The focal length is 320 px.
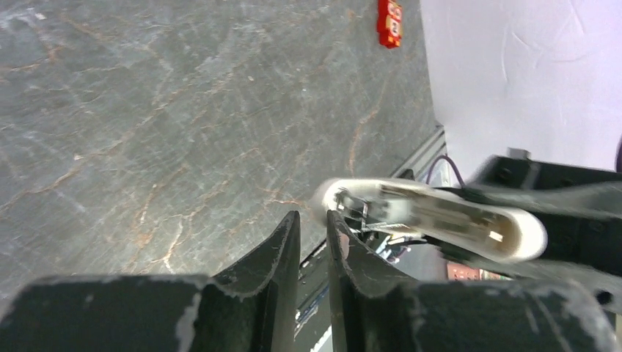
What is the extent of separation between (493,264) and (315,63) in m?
0.323

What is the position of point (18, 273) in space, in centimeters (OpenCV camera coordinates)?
(-18.6, 6.1, 19.7)

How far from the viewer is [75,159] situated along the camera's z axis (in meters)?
0.215

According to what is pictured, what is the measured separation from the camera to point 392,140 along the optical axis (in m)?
0.558

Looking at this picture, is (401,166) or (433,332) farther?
(401,166)

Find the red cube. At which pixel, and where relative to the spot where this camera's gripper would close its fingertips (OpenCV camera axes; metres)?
[389,13], offset (0.117, -0.274, 0.343)

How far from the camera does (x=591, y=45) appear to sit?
1.727 ft

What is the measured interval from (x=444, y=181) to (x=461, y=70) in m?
0.257

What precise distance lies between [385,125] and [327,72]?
0.169 m

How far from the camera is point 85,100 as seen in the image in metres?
0.218

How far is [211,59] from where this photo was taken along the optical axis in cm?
28.8

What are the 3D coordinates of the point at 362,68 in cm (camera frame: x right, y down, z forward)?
(7.0, -16.4, 47.7)

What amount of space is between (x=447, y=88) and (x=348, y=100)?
13.88 inches

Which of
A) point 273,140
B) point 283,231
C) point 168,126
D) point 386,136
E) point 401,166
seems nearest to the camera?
point 283,231

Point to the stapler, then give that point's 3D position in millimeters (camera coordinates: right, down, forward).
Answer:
(433, 218), at (58, 21, 156)

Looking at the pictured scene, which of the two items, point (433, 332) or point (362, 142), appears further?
point (362, 142)

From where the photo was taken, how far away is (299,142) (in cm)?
38.2

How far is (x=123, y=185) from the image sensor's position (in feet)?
0.784

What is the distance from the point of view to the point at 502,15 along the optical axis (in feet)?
1.899
